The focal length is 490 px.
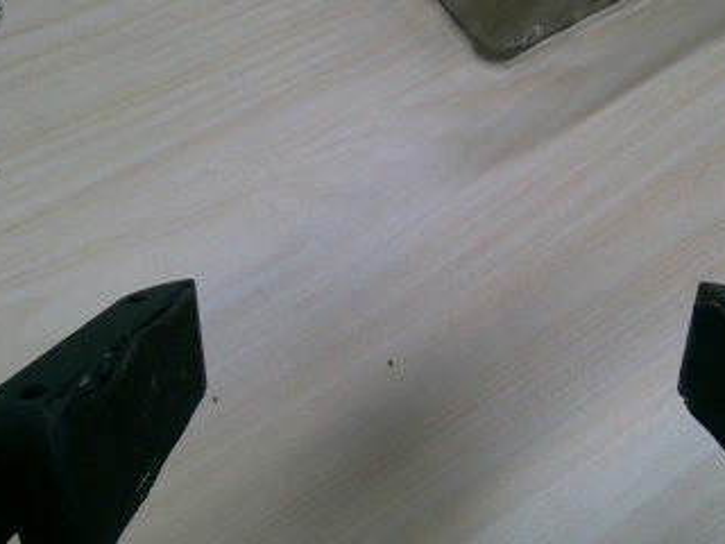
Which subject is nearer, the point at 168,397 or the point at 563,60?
the point at 168,397

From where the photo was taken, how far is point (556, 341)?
6.04 inches

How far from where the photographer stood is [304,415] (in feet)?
0.493

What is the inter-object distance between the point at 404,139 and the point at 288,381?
0.094 meters

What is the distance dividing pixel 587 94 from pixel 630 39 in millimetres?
34

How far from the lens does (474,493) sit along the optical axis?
0.462 ft

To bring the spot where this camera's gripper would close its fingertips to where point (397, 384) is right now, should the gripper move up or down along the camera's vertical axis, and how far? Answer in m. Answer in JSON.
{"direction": "down", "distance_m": 0.028}

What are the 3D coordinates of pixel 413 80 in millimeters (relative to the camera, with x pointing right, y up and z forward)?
(20, 73, 187)

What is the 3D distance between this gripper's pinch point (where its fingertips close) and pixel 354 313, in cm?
5.3

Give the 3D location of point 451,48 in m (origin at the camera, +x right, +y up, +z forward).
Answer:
(0.035, 0.088, 0.190)

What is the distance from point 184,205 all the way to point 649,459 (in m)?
0.171

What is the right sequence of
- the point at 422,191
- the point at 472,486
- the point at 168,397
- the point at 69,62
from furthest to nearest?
the point at 69,62 → the point at 422,191 → the point at 472,486 → the point at 168,397

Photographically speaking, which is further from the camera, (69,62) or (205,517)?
(69,62)

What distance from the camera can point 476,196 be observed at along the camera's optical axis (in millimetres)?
170

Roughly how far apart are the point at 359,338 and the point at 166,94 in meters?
0.119

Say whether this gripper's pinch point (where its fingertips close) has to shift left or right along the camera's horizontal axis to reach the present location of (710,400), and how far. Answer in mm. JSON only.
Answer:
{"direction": "right", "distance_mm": 31}

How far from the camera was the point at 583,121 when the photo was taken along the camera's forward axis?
0.178 m

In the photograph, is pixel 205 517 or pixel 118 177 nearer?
pixel 205 517

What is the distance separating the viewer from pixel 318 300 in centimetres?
16.1

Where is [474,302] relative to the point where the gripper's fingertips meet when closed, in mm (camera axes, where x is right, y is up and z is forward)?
(19, -4, 47)

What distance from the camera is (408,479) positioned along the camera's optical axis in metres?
0.143

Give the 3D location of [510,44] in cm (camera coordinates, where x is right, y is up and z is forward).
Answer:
(5.6, 8.6, 18.0)

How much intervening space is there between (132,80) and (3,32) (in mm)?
58

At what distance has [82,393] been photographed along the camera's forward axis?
0.063m

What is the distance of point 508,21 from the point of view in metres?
0.171

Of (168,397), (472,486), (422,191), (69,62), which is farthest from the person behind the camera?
(69,62)

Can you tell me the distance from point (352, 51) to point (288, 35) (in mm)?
26
